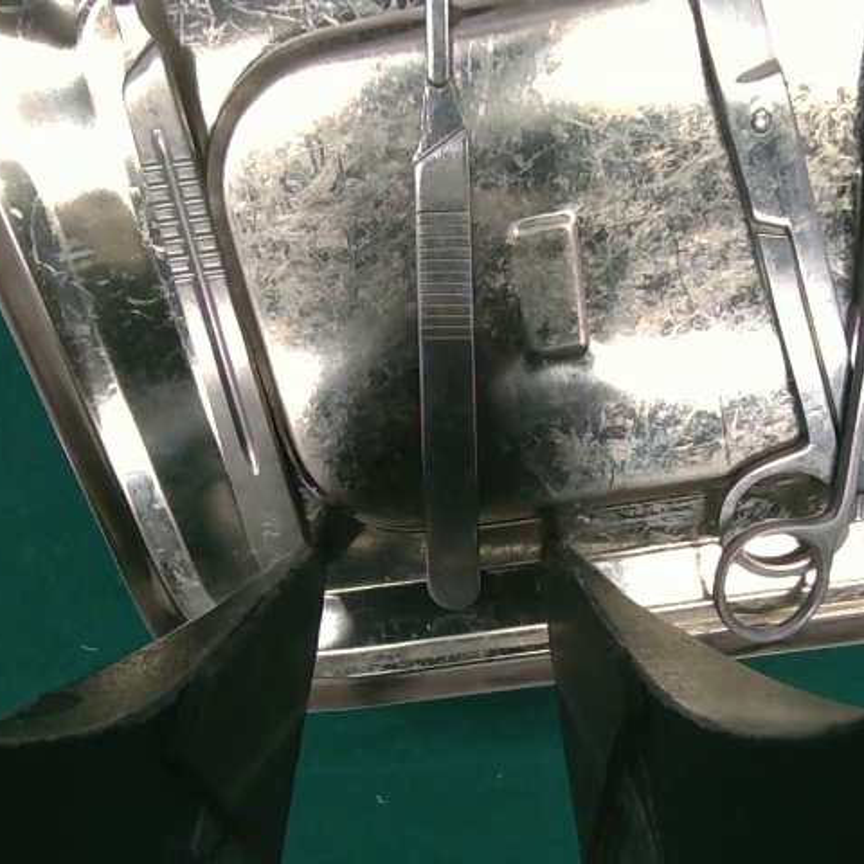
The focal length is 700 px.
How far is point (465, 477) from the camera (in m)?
0.141
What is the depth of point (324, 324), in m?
0.130
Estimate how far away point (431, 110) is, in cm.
11.6
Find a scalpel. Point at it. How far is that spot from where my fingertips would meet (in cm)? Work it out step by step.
Where the fingertips would meet: pixel (435, 553), depth ≈ 14.8 cm
Scalpel: pixel (441, 270), depth ≈ 12.6 cm
Ahead = object depth - fingertip depth = 12.6 - 14.8 = -2.2 cm
Right of the fingertips ≈ 0.2 cm
Down from the fingertips ≈ -5.4 cm
Straight-line distance = √(ahead² + right² + down²) = √((-2.2)² + 0.2² + (-5.4)²) = 5.8 cm
